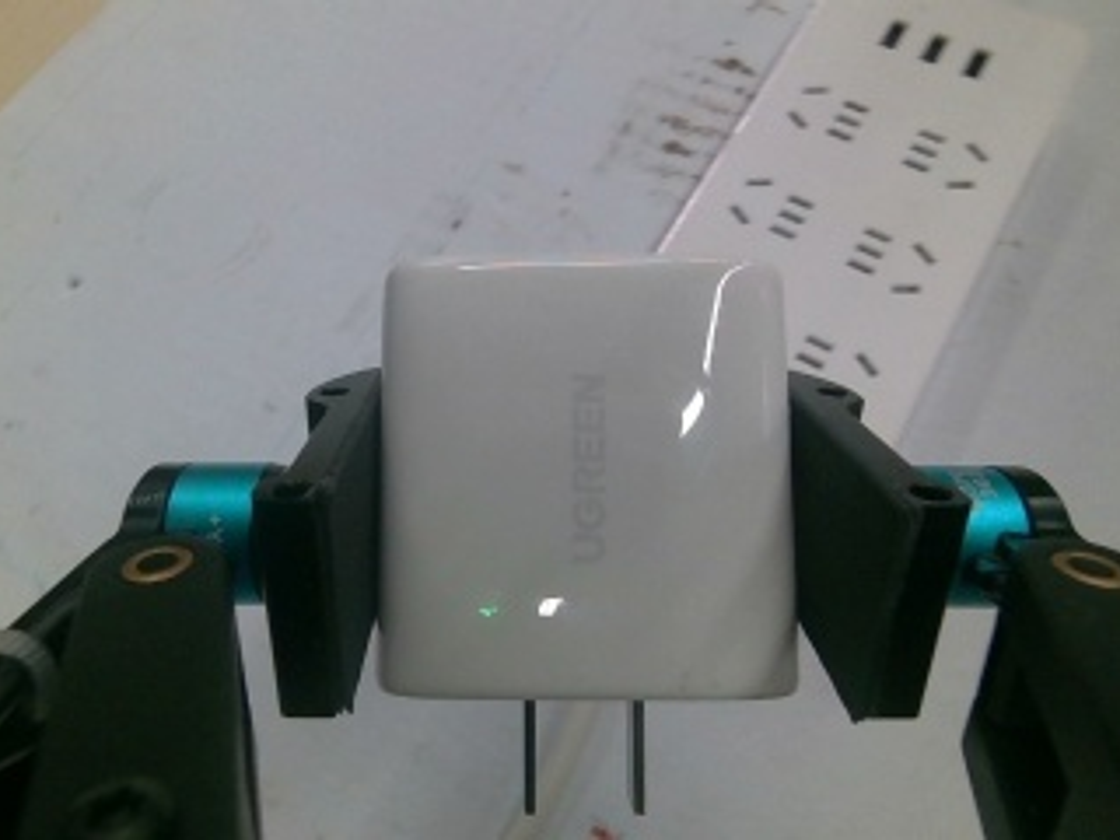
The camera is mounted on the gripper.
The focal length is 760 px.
What's the range from the camera to the power strip near (866, 176) (inches)?
9.3 inches

What's the range from the camera to the white charger near (593, 575) (inches)?
3.5 inches

Is the white charger near (593, 575) more than 0.8 inches in width? True or false?
True

